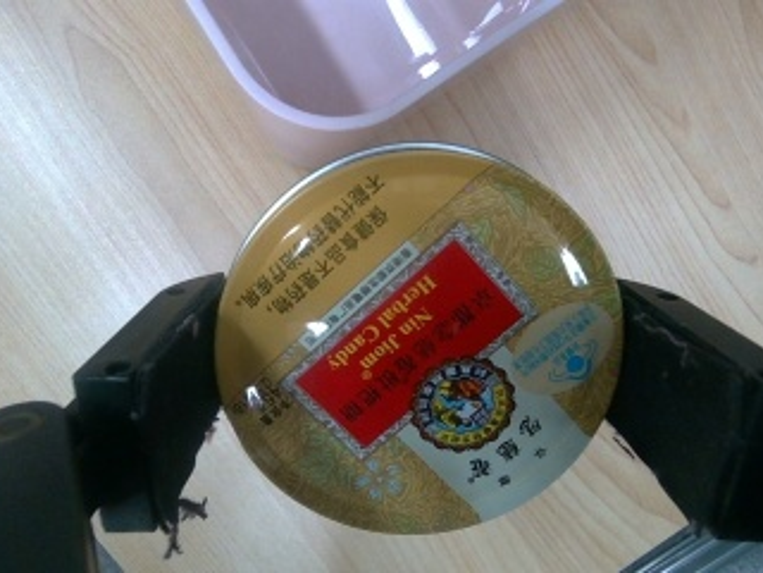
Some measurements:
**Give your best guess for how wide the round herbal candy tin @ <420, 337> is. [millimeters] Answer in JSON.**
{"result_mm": 65}

